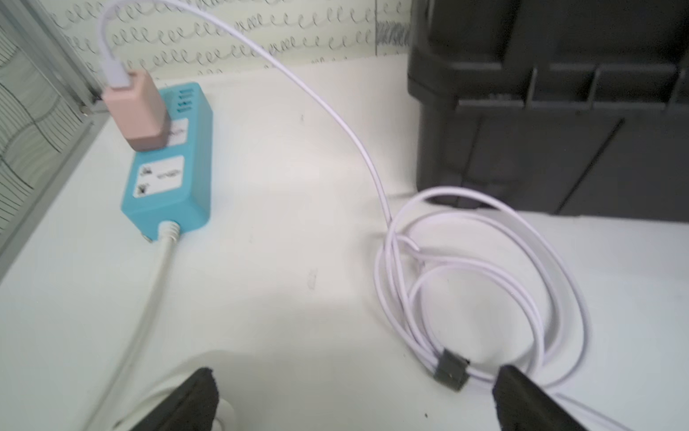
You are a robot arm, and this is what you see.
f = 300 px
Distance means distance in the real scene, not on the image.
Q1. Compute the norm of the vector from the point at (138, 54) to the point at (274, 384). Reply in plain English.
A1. That's roughly 16.5 inches.

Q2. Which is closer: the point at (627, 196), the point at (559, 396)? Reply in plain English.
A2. The point at (559, 396).

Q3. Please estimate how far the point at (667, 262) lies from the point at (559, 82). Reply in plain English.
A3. Best guess: 5.8 inches.

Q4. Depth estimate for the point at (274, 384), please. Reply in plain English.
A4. Close to 6.5 inches.

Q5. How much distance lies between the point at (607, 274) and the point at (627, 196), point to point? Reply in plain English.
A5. Estimated: 1.9 inches.

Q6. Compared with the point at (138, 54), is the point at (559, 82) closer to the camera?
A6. Yes

